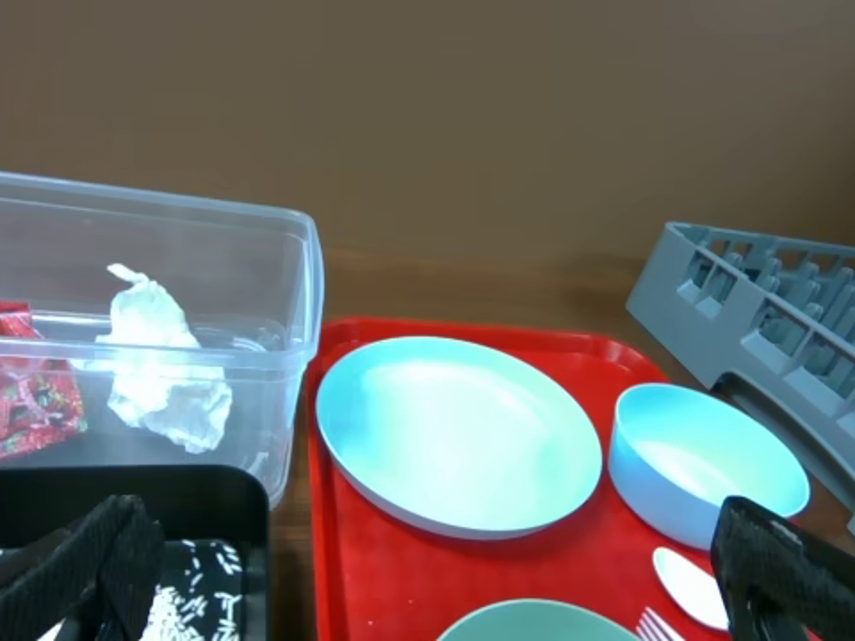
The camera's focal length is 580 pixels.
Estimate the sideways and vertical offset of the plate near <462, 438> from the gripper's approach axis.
16mm right and 166mm down

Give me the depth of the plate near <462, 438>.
around 383mm

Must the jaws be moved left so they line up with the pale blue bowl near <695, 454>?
nope

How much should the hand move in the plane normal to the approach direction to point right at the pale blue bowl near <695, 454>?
183mm right and 192mm down

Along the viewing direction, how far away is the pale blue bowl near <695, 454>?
around 409mm

